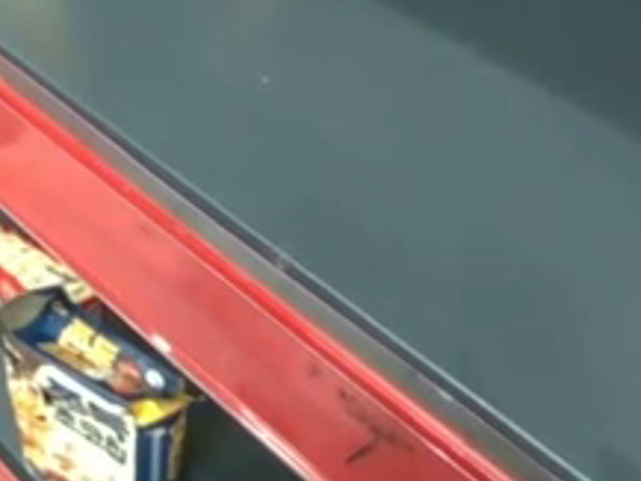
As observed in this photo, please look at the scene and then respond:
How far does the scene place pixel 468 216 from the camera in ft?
1.03

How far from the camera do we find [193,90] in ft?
1.13

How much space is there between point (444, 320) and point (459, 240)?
30mm

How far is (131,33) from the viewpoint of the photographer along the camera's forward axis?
0.36m

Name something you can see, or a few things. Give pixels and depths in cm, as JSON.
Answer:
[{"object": "grey shelf board", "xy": [465, 125], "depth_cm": 34.1}]

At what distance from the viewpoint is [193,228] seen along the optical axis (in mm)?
305

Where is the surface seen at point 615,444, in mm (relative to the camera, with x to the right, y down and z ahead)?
(76, 52, 269)

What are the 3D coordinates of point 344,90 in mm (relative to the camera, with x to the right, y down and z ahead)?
(8, -55, 349)

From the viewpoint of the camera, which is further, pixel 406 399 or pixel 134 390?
pixel 134 390

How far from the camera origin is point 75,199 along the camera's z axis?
338 mm

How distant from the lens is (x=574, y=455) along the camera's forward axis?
0.875 feet

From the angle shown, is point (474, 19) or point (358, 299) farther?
point (474, 19)

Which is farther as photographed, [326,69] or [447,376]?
[326,69]

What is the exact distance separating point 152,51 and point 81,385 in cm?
24.9

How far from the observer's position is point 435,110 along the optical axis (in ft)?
1.13

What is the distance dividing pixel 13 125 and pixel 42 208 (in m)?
0.03

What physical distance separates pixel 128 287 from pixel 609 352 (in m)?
0.16

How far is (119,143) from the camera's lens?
32.7cm
